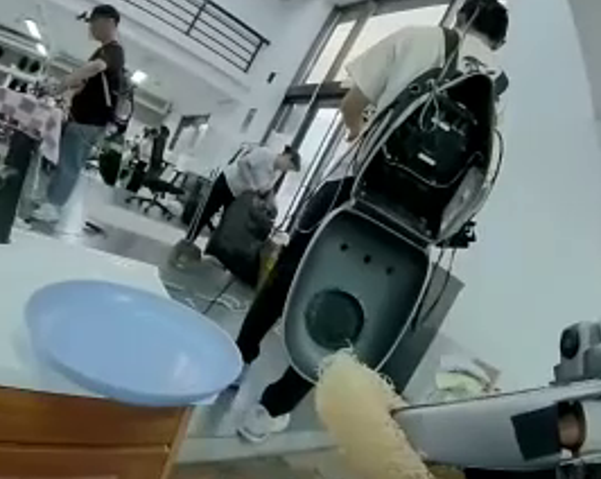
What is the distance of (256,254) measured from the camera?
309.2 centimetres

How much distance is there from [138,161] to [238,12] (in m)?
3.101

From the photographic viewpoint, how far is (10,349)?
0.861 ft

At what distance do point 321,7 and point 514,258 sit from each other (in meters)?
5.296

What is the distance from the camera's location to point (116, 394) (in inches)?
9.81

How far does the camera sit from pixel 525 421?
0.106 metres

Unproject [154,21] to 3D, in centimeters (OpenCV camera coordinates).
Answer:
(-211.2, -331.2, 469.1)

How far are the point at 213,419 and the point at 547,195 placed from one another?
2.269m

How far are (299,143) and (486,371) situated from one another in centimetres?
379.8

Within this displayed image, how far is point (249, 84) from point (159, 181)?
8.416ft

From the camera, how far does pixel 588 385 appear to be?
108 mm

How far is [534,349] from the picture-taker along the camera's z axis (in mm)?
1685

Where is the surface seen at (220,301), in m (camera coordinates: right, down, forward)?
(-0.554, 0.414, 2.290)

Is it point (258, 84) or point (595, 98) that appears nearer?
point (595, 98)

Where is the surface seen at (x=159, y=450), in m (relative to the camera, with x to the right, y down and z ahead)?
(-0.176, 0.248, 0.344)

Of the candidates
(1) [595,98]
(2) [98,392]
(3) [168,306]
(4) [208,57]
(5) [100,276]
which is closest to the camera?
(2) [98,392]

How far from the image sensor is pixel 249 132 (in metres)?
5.428

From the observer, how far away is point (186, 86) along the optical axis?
208.47 inches

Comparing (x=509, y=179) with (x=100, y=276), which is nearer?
(x=100, y=276)

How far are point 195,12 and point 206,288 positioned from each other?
4.743m

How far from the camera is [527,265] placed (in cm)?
189.2

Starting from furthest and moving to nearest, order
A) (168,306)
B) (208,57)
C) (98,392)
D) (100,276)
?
(208,57), (100,276), (168,306), (98,392)

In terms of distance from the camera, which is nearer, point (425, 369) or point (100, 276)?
point (100, 276)
